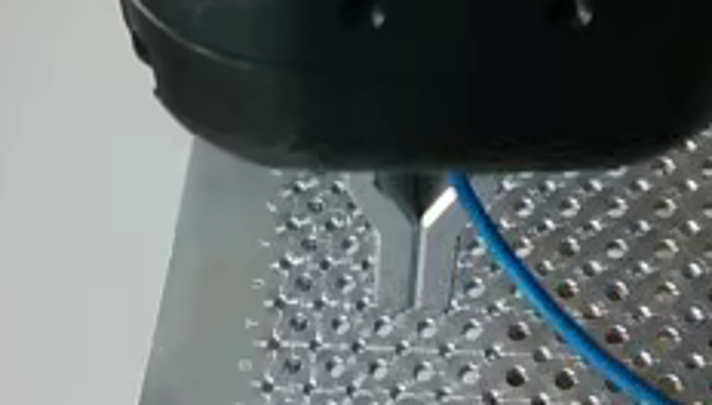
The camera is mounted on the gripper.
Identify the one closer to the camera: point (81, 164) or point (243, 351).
point (243, 351)
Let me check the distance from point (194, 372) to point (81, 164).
about 1.0 meters
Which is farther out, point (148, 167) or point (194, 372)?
point (148, 167)
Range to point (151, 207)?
about 1.3 meters
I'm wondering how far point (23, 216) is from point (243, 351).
about 1.0 meters
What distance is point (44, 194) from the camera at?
about 1.4 meters
